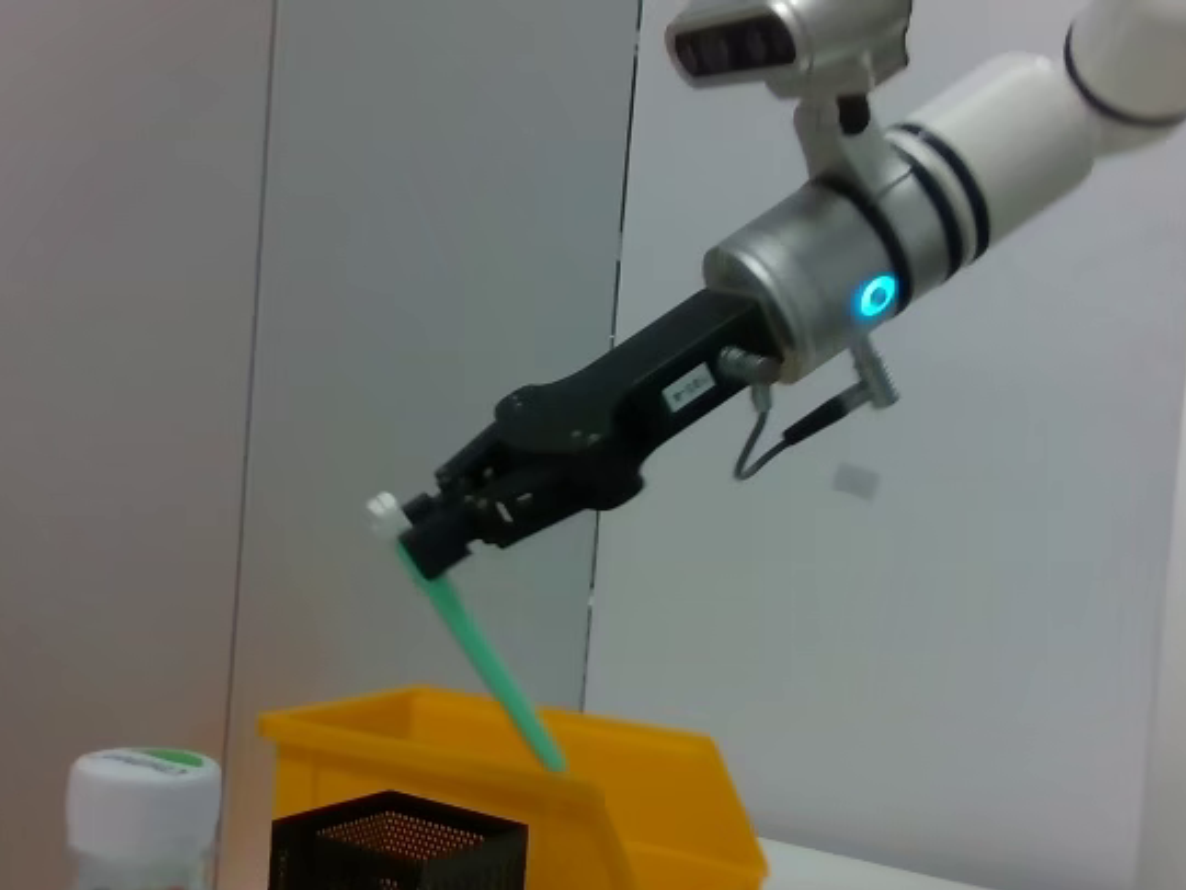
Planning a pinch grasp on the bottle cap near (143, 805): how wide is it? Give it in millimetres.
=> About 32 millimetres, judging by the image.
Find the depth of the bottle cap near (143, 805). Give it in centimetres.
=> 28.3 centimetres.
